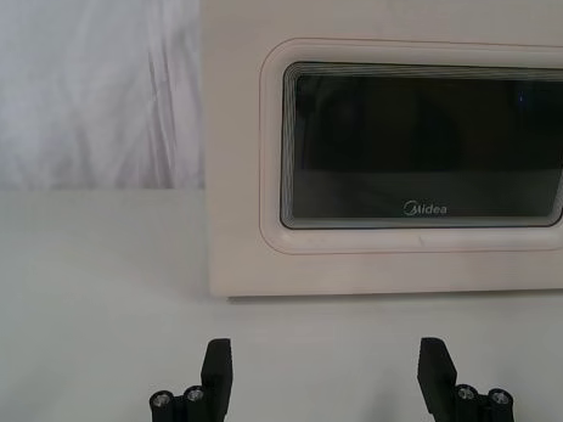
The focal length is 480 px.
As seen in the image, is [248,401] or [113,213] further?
[113,213]

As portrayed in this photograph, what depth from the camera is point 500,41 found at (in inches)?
12.21

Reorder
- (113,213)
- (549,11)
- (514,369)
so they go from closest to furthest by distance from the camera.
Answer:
1. (549,11)
2. (514,369)
3. (113,213)

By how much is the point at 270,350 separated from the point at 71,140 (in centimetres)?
47.4

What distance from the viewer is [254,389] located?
328 millimetres

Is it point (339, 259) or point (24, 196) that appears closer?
point (339, 259)

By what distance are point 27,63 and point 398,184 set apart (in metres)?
0.53

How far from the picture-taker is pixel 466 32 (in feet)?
1.00

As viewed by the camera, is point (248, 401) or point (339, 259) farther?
point (339, 259)

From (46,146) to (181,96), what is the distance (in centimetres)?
20.4

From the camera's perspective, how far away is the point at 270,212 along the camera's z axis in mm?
362

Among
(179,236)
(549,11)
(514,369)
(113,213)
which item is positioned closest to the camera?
(549,11)

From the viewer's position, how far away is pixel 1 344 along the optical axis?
1.225 feet

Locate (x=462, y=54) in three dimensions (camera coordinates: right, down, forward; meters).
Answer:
(0.121, -0.105, 0.313)

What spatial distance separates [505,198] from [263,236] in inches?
7.58

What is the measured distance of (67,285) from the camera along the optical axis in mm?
444

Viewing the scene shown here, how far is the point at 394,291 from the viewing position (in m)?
0.40

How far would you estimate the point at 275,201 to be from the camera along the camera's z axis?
14.13 inches

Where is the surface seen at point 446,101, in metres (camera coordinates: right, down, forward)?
(0.117, -0.077, 0.333)

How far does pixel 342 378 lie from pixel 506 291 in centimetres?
18.2

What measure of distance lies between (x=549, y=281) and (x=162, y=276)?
1.122ft

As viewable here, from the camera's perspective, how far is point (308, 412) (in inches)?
12.24

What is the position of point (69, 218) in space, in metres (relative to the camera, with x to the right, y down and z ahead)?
(-0.244, 0.008, 0.563)
